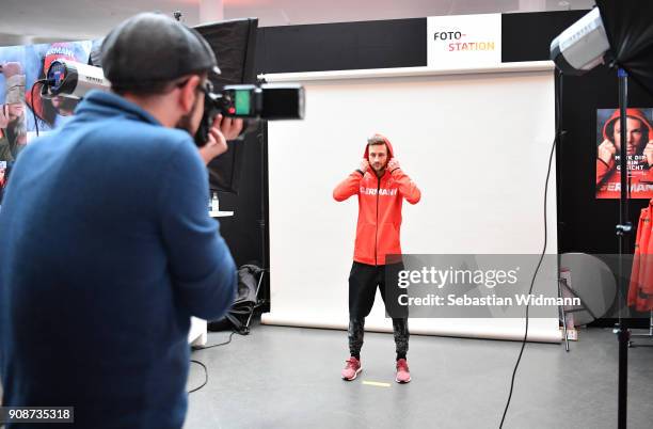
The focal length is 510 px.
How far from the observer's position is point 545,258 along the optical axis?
4137 mm

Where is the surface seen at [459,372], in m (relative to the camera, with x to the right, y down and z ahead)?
(0.90, 1.07, 3.41)

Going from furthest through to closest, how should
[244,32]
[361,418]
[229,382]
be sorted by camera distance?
1. [229,382]
2. [361,418]
3. [244,32]

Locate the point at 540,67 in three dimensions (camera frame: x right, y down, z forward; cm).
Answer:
(169, -116, 400)

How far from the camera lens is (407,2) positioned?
6641 millimetres

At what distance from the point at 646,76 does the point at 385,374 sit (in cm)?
239

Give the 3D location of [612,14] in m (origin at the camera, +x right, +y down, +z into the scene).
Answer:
(0.94, -0.66, 1.66)

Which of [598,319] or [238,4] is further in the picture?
[238,4]

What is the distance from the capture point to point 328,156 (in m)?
4.51

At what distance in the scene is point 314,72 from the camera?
4652 mm

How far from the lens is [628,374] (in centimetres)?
335

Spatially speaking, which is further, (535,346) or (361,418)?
(535,346)

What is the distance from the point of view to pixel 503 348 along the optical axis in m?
3.92

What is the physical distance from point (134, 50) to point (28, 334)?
18.8 inches

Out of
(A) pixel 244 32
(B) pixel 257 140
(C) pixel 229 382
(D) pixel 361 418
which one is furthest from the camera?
(B) pixel 257 140

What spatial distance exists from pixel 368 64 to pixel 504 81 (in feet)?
4.00

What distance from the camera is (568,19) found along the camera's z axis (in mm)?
4309

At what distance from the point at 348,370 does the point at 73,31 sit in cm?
752

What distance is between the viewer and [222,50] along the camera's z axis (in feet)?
4.39

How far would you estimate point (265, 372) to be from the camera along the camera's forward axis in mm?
3428

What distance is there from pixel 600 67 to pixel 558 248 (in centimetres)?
158

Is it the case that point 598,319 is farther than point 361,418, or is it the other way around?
point 598,319

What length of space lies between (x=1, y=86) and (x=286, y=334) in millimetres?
3680
